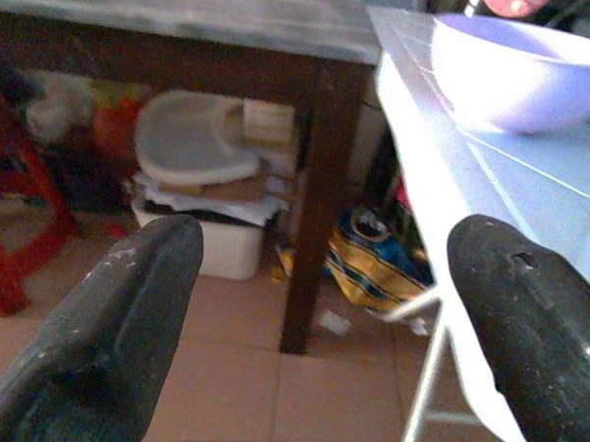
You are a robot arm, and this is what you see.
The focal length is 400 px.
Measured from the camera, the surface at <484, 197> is 22.2 cm away.
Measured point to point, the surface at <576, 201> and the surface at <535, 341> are 21.2 cm apart.
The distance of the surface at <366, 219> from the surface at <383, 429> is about 45.8 cm.
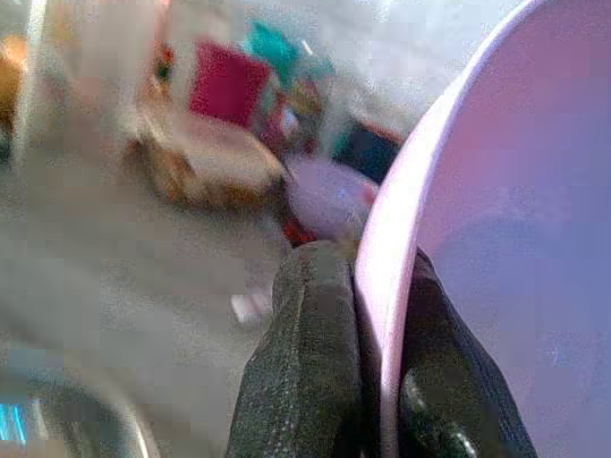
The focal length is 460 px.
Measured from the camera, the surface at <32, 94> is 35.7 cm away.
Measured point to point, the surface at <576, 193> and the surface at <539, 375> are 5.7 cm apart.
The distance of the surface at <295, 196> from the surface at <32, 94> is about 26.7 cm.
